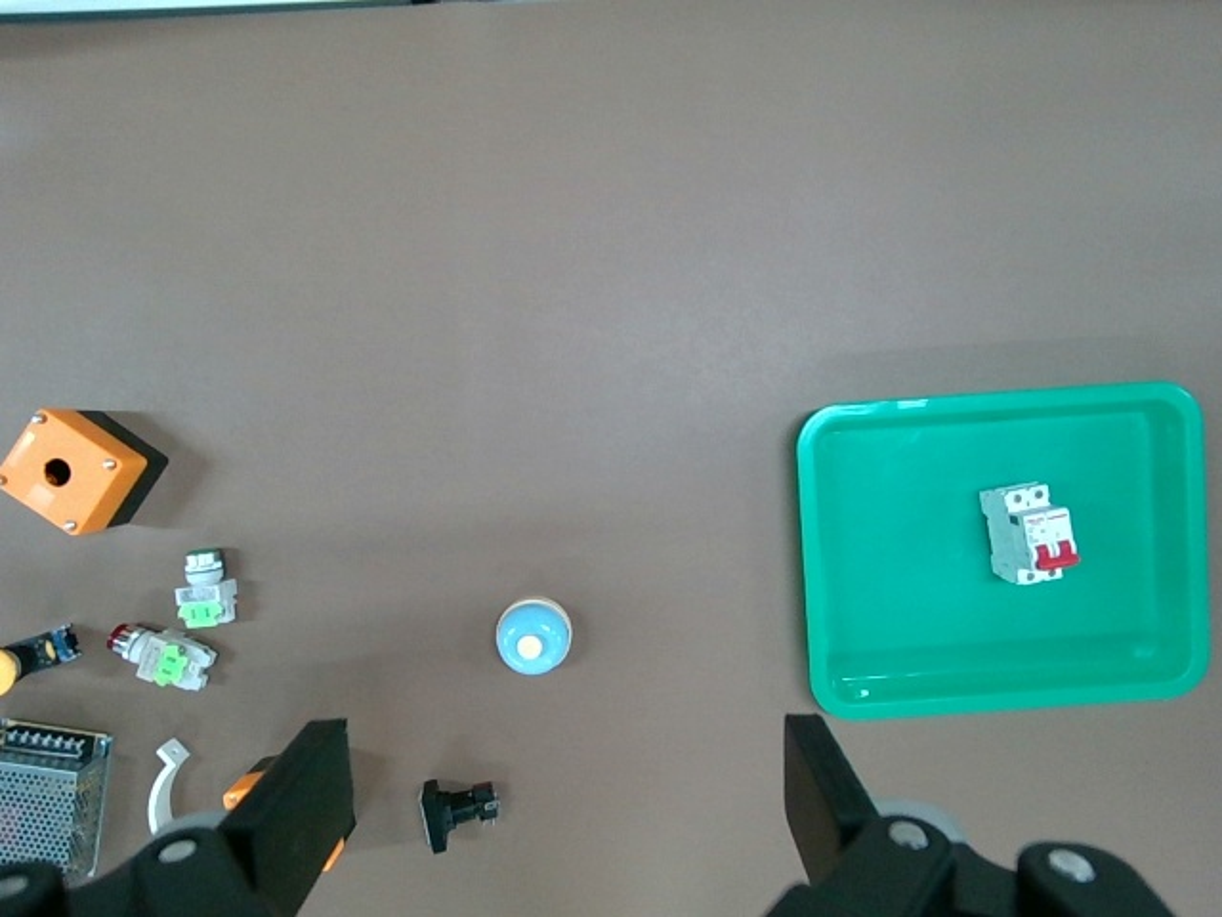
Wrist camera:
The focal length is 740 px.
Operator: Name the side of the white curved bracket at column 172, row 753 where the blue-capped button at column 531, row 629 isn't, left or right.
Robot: Left
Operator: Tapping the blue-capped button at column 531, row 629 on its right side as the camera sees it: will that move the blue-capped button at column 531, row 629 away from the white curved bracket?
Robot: No
